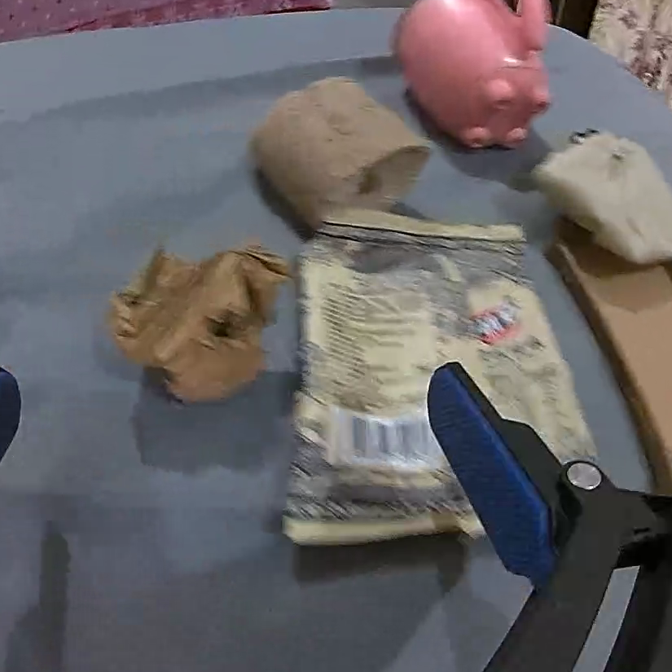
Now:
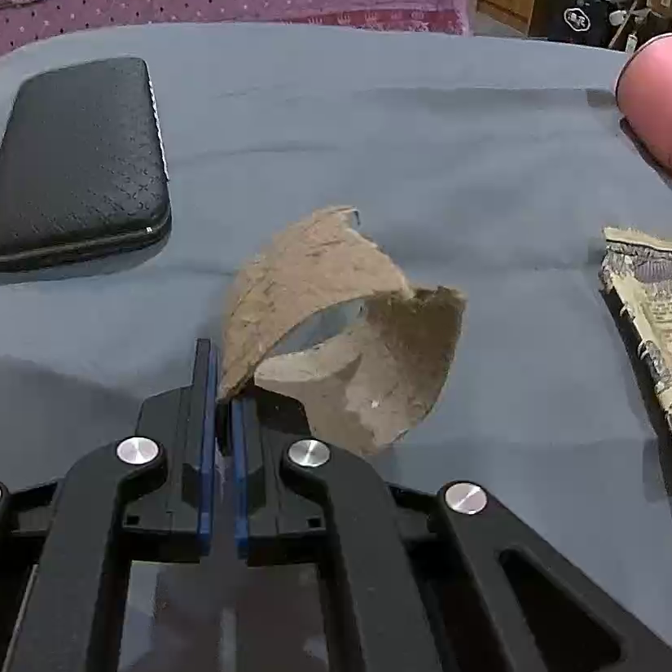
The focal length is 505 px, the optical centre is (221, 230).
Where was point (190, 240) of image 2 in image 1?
out of view
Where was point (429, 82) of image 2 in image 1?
[158, 81]
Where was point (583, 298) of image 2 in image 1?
hidden
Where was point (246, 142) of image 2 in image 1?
out of view
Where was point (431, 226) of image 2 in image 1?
[80, 252]
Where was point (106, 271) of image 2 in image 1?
out of view
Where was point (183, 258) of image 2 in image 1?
out of view
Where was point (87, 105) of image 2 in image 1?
out of view
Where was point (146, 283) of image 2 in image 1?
out of view
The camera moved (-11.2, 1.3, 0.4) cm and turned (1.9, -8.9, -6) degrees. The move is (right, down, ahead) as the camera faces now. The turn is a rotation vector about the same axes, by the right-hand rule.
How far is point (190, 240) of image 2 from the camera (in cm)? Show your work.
Same point in image 1: out of view, so can't triangulate
Depth by eye ≈ 19.5 cm
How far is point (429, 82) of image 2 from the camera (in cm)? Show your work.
Same point in image 1: (158, 81)
Lens distortion: too large to triangulate
Depth by eye ≈ 28.2 cm
